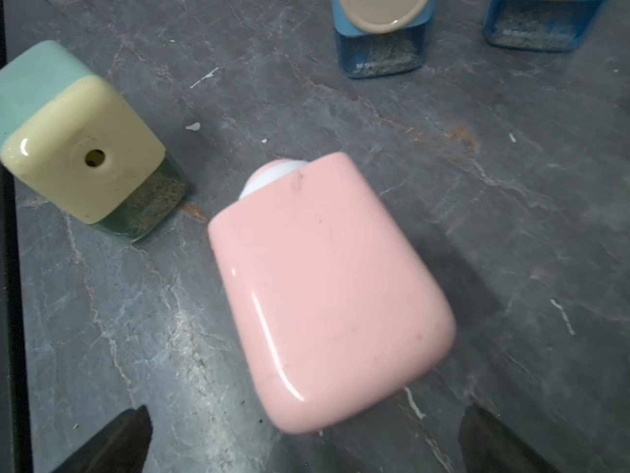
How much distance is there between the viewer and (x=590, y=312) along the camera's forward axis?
14.4 centimetres

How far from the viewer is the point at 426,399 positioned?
0.140m

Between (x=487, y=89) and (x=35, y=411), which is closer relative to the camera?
(x=35, y=411)

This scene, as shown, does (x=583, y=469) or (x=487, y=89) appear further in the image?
(x=487, y=89)

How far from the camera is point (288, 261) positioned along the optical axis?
88mm

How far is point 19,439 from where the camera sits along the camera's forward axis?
16.0cm

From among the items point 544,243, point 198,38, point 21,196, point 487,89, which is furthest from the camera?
point 198,38

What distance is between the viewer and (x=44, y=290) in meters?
0.192

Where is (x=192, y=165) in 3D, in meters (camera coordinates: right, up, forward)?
(-0.081, 0.044, 0.213)

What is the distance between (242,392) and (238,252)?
88 mm

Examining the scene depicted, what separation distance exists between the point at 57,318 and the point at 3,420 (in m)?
0.051

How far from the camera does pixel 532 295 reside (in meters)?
0.150

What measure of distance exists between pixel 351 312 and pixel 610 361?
0.127 meters

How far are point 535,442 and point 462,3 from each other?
24.9 centimetres

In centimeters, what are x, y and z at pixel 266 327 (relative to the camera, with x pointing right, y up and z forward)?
(-1.2, -2.1, 8.2)

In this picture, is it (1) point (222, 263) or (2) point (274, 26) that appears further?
(2) point (274, 26)

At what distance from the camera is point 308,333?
7.9 cm

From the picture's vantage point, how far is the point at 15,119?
0.133 metres

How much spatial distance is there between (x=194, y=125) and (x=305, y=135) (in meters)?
0.082

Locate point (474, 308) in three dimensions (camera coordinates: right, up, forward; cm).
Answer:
(7.3, -3.1, 15.1)

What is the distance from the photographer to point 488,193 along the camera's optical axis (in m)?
0.173

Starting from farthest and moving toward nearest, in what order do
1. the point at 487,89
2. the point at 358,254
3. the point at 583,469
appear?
the point at 487,89
the point at 583,469
the point at 358,254

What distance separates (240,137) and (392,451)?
0.183 metres
